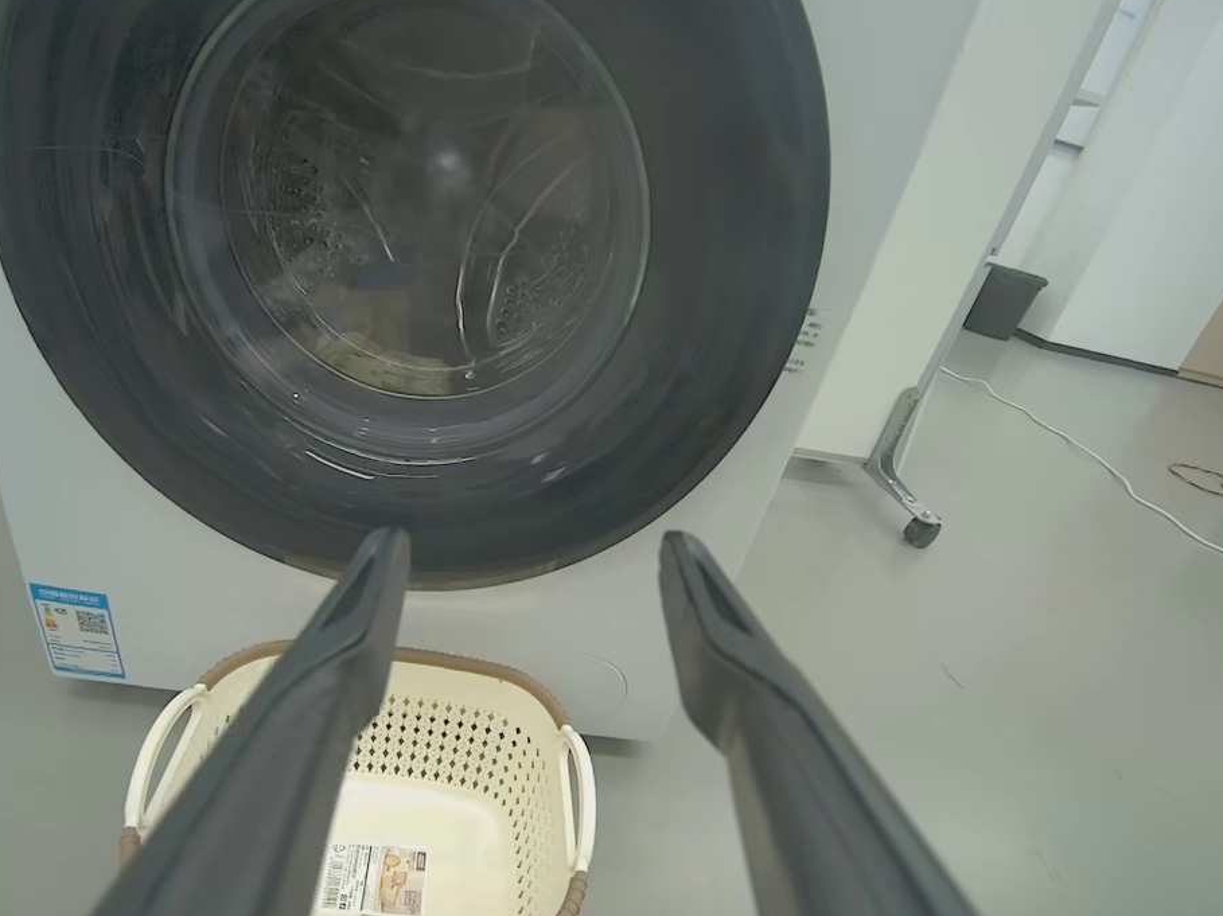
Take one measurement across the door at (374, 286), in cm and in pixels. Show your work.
Real size: about 46.4 cm
Edges: (10, 286), (811, 286)
Size in the image = 811 - 10 = 801 px
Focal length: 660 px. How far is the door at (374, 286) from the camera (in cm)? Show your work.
Distance from the camera = focal length * real size / size in the image = 660 * 46.4 / 801 = 38.2 cm
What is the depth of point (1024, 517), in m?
1.355
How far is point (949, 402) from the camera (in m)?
1.937
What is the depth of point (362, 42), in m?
0.364
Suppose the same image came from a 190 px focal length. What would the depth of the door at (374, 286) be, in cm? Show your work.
Distance from the camera = focal length * real size / size in the image = 190 * 46.4 / 801 = 11.0 cm
